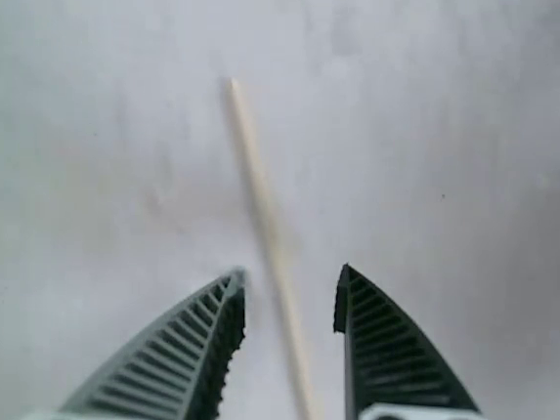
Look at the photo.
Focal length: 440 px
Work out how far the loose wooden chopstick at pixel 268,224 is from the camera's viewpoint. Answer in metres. 0.149 metres from the camera.
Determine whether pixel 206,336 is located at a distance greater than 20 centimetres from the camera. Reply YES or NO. NO
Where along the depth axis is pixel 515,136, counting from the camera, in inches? Close to 5.7 inches.
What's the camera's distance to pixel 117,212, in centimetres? Close to 14.7 centimetres.
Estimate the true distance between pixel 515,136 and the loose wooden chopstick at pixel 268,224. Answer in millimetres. Somewhere around 84 millimetres.
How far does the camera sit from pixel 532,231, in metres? Estimated at 0.154 metres.
